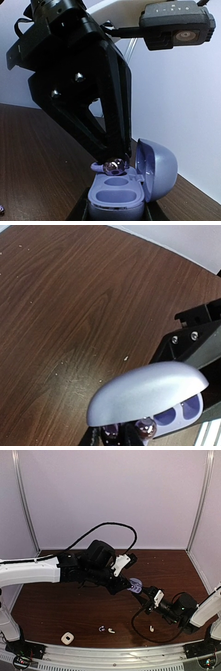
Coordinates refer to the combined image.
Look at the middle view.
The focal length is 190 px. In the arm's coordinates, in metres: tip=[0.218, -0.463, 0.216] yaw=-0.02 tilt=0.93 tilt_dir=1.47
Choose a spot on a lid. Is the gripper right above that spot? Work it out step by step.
Lid: at (149, 388)
Where the gripper would land: (111, 432)
Gap right in the picture ≈ 0.013 m
Gap up in the picture ≈ 0.019 m
Picture right, in the arm's axes = (cos(yaw), sin(yaw)) = (cos(-0.02), sin(-0.02)) = (1.000, -0.020)
Picture up, in the arm's axes = (-sin(yaw), cos(yaw)) = (0.020, 1.000)
Move = gap right × picture right + gap up × picture up = 0.013 × (1.000, -0.020) + 0.019 × (0.020, 1.000) = (0.013, 0.019) m
Goal = tip + move = (0.218, -0.463) + (0.013, 0.019) = (0.231, -0.444) m
Distance to move = √(0.013² + 0.019²) = 0.023 m
Lined up (within 0.02 m)? 0.023 ≥ 0.02, so no
